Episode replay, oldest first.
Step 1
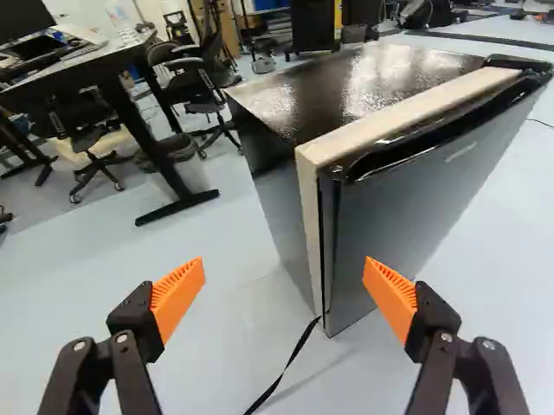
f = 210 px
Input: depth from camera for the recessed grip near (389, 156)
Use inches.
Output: ~9.8 in
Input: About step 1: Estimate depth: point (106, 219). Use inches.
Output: ~58.8 in
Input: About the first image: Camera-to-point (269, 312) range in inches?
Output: ~35.6 in
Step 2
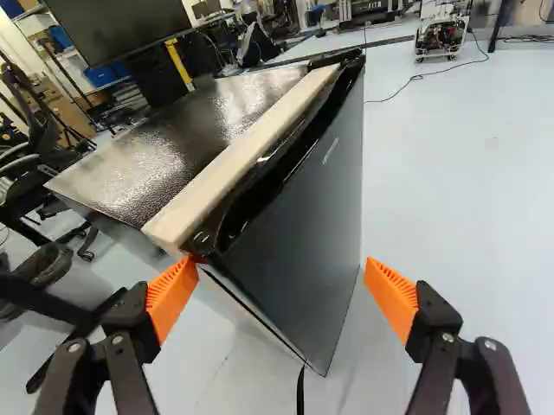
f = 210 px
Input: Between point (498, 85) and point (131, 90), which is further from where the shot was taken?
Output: point (131, 90)
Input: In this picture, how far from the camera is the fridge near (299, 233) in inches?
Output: ~10.8 in
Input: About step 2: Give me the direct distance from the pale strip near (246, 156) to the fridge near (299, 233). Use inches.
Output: ~4.7 in
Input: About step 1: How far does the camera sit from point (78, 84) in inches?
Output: ~23.9 in
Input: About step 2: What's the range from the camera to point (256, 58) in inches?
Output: ~175.2 in
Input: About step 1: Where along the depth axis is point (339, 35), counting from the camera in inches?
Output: ~141.1 in
